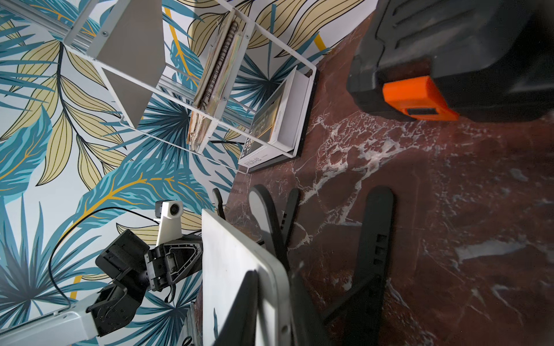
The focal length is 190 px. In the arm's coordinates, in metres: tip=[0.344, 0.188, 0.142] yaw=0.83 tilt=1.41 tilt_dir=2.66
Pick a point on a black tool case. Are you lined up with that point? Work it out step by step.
Black tool case: pixel (479, 45)
Where the gripper would land, going straight down: (273, 280)
Offset right in the image: about 0.122 m
Offset up in the image: about 0.083 m
Image right, in the arm's axes = (cos(yaw), sin(yaw)) = (cos(0.83), sin(0.83)) = (0.675, 0.738)
Image up, in the arm's axes = (-sin(yaw), cos(yaw)) = (-0.738, 0.675)
Move = offset right * image right + offset up * image up = 0.122 * (0.675, 0.738) + 0.083 * (-0.738, 0.675) = (0.021, 0.146) m
Target = tip + move = (0.344, 0.188) + (0.021, 0.146) = (0.365, 0.334) m
Length of the move = sqrt(0.021^2 + 0.146^2) = 0.148 m
Lined up (within 0.02 m)? 0.148 >= 0.02, so no
